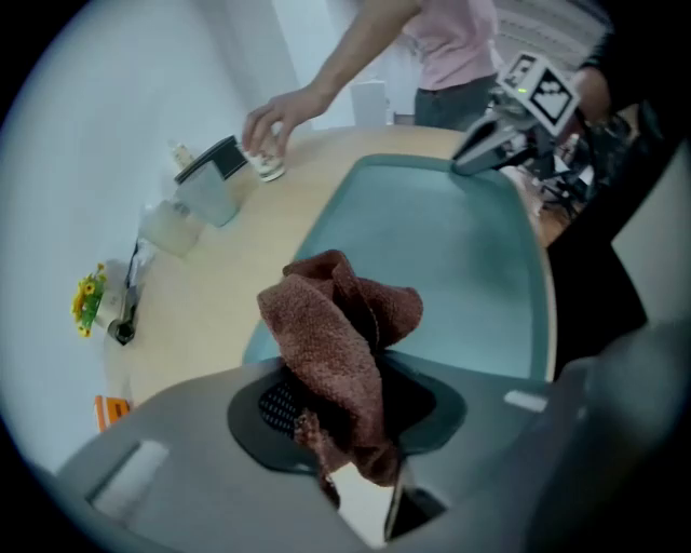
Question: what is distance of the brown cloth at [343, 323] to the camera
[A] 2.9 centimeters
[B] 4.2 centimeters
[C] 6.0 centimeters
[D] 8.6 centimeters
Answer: D

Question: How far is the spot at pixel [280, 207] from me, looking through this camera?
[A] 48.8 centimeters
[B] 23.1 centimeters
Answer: B

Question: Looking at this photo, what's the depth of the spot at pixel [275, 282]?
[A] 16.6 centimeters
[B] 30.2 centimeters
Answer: A

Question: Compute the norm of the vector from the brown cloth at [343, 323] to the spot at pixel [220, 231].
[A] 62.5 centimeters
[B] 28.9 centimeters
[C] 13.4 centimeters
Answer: B

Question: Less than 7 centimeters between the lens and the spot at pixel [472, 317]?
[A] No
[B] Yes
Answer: A

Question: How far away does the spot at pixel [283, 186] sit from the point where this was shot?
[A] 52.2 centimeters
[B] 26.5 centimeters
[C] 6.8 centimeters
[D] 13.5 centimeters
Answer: B

